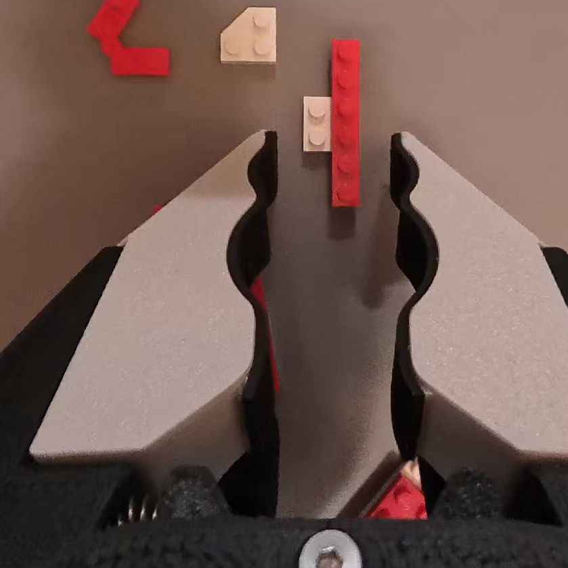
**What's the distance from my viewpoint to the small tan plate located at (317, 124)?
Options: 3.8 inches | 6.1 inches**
6.1 inches

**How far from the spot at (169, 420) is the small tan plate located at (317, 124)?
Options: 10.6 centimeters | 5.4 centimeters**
10.6 centimeters

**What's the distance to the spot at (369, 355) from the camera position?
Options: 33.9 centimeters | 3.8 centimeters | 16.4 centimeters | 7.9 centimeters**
16.4 centimeters

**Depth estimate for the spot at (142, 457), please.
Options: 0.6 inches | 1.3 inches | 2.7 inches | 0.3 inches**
2.7 inches

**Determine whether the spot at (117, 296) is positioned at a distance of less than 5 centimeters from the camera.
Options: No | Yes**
No

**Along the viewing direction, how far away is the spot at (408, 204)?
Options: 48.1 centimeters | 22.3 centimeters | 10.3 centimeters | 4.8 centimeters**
10.3 centimeters

